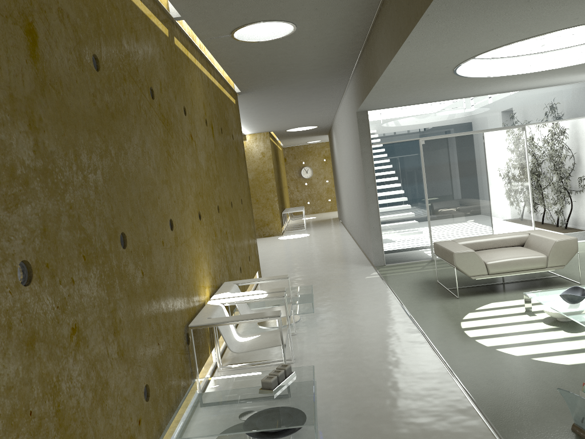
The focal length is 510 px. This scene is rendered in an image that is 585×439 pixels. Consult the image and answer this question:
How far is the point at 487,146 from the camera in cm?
864

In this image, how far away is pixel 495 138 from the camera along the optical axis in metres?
8.62

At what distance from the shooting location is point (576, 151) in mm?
9153

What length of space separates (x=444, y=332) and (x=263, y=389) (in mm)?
2363

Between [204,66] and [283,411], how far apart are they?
14.4 feet

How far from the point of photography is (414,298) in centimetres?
641

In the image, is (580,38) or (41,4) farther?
(580,38)

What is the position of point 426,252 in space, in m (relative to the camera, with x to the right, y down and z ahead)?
(2.34, 0.58, 8.86)

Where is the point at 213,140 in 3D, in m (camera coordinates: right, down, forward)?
(-0.95, -0.96, 6.13)

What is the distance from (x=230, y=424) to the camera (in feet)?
9.72

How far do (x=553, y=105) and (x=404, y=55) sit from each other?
5.09 m

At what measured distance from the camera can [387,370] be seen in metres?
4.24

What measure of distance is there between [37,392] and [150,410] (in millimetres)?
1204

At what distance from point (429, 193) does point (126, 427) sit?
23.2 ft

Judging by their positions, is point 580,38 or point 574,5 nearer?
point 574,5

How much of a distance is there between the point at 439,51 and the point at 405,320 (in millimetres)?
2804

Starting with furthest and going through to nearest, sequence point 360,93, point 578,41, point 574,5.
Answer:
point 360,93 > point 578,41 > point 574,5

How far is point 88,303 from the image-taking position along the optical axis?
236 cm

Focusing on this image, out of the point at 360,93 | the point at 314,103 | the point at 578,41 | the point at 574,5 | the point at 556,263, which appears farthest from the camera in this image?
the point at 314,103

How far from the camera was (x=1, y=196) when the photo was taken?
5.92 ft

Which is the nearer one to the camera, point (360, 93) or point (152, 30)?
point (152, 30)

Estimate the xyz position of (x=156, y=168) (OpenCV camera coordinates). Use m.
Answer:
(-0.99, -0.37, 3.67)

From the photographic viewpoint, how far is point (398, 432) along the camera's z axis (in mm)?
3220
